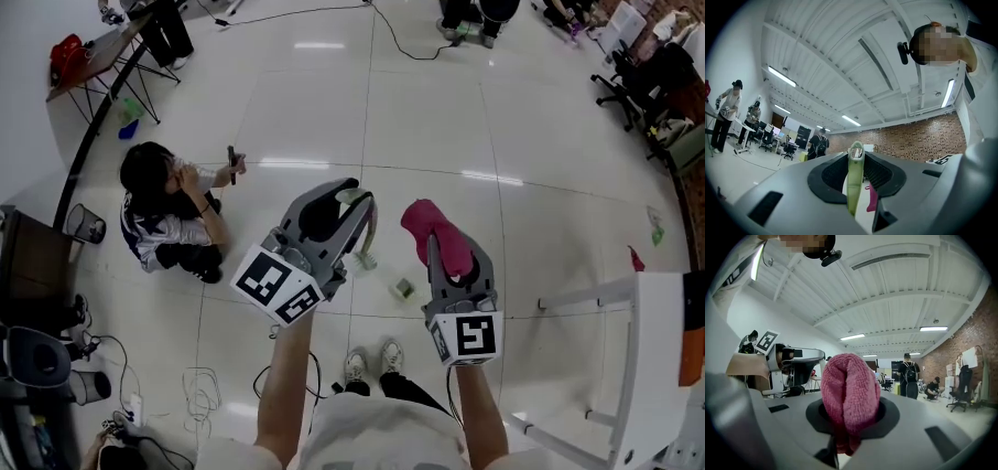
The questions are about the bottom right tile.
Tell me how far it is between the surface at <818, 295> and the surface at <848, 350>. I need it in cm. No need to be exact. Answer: 396 centimetres
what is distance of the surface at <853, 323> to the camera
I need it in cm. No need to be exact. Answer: 274 centimetres
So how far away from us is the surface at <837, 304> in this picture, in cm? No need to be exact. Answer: 187 centimetres
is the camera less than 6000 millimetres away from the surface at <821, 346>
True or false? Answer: true
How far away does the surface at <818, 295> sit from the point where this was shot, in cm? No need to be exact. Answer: 151 centimetres
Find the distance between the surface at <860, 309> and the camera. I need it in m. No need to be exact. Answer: 2.03 metres
